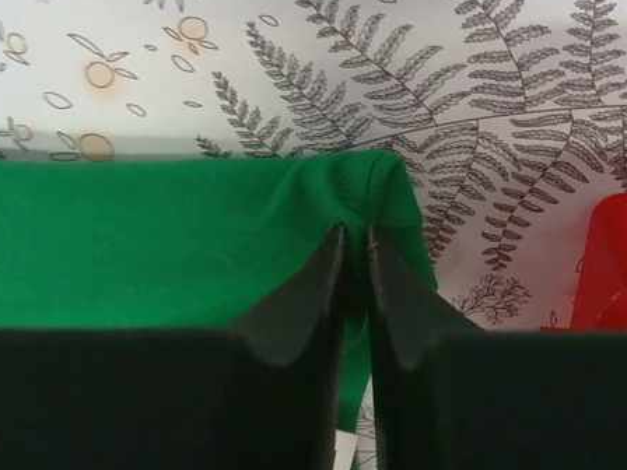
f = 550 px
how far from the green fabric at 172,244 are the gripper tips right now
[A] 6.3 cm [B] 3.7 cm [C] 18.0 cm [D] 10.7 cm
Answer: A
How far is the fingertip position from the white label at 347,441?
[A] 42.6 cm [B] 4.3 cm [C] 9.2 cm [D] 19.8 cm
Answer: C
